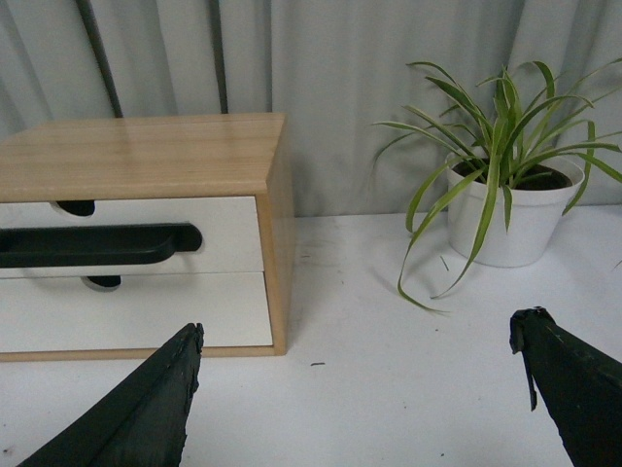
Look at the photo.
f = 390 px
**Question:** Ranking the point at (5, 330) and the point at (274, 95) by distance from the camera, which comes out farther?
**Answer:** the point at (274, 95)

**Question:** Ranking the point at (541, 371) and the point at (520, 289) by distance from the camera, which comes out farther?
**Answer:** the point at (520, 289)

**Question:** Ranking the point at (102, 195) and the point at (567, 60) by distance from the camera, which comes out farther?
**Answer:** the point at (567, 60)

**Question:** Would you say the point at (112, 220) sits under 60cm away from the camera?
**Answer:** yes

**Question:** The point at (102, 195) from the point at (520, 289), distance?
**Answer:** 51.8cm

